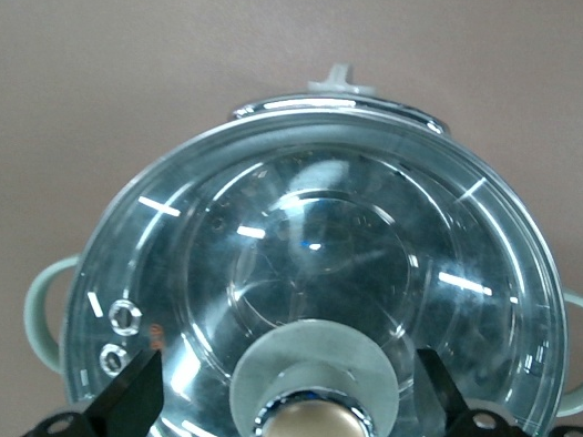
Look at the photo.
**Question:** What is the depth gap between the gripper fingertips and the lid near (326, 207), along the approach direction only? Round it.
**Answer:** 6 cm

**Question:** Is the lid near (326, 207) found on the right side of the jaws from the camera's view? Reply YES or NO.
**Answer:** YES

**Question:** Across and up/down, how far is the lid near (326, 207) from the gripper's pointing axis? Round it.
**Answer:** 2 cm to the right; 5 cm up

